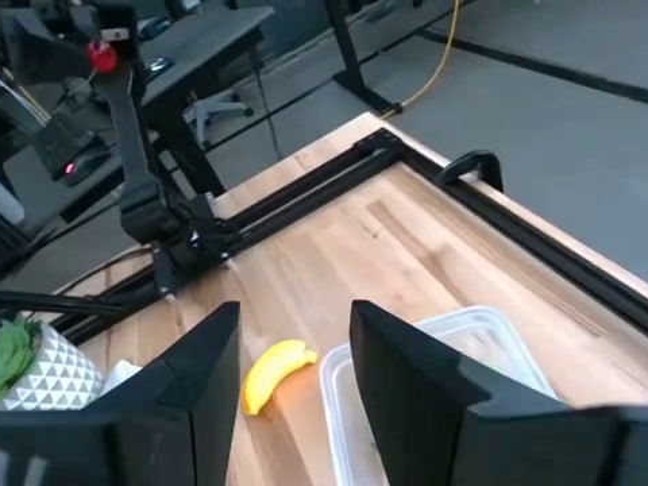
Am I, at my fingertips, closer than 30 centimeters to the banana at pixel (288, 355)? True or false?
False

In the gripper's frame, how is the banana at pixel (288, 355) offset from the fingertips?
Right 2.0 centimeters, down 23.2 centimeters, forward 31.6 centimeters

